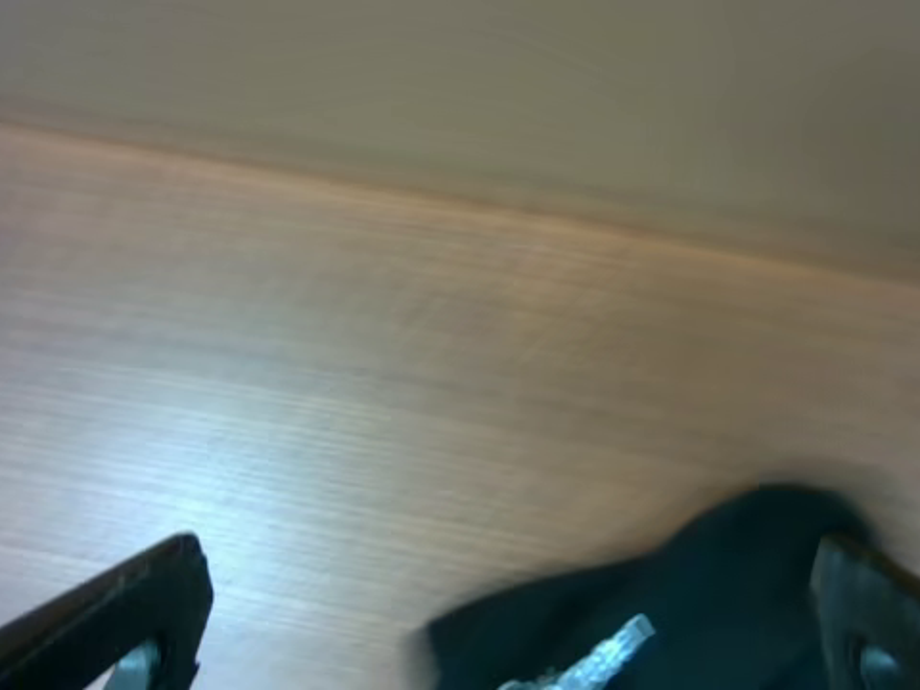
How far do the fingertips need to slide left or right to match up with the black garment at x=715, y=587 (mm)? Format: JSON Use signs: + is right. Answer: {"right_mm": 68}
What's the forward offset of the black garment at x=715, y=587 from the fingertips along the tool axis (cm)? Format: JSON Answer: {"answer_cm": 7.9}
